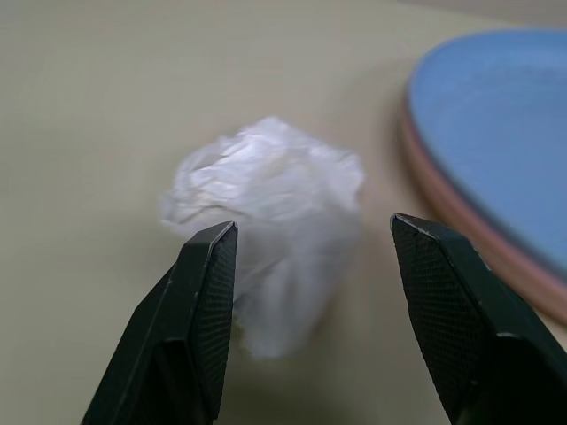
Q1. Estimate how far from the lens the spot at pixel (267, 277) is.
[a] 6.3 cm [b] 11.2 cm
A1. [b]

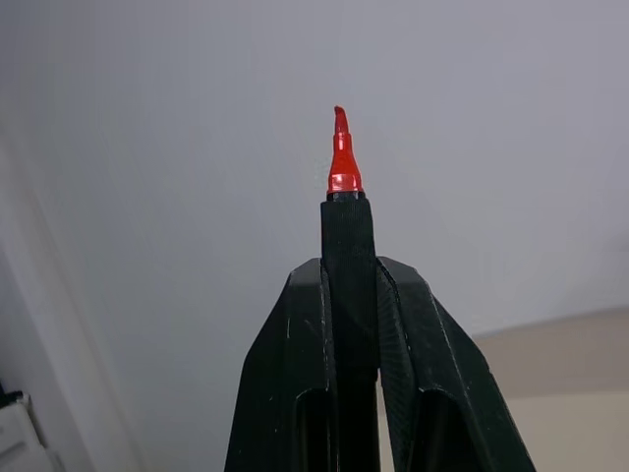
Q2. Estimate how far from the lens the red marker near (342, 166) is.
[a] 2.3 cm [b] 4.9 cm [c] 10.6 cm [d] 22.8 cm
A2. [c]

